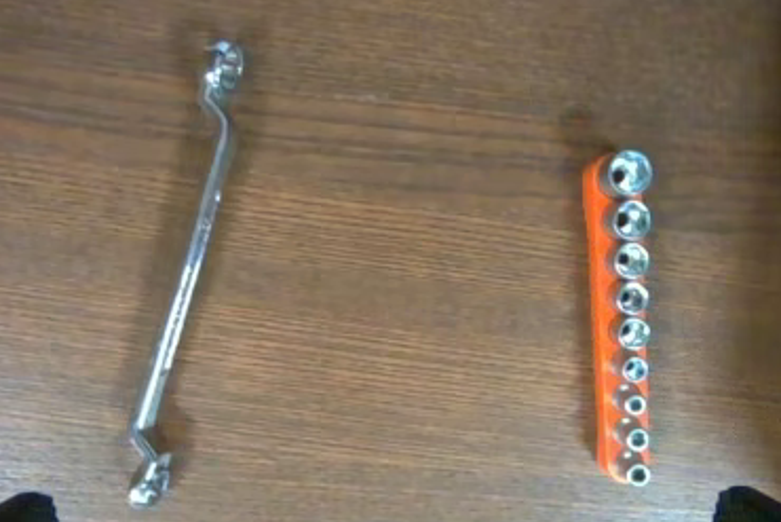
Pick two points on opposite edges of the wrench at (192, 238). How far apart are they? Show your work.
Real size ~ 16.6 cm
Opposite edges: (139, 508), (231, 42)
Size in the image = sqrt((231 - 139)**2 + (508 - 42)**2) = 475 px
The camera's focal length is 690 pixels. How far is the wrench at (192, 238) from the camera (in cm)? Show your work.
Distance from the camera = focal length * real size / size in the image = 690 * 16.6 / 475 = 24.1 cm
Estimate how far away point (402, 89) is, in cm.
25.0
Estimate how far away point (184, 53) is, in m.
0.243
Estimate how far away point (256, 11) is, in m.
0.245
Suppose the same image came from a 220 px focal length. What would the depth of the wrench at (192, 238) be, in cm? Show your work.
Distance from the camera = focal length * real size / size in the image = 220 * 16.6 / 475 = 7.7 cm
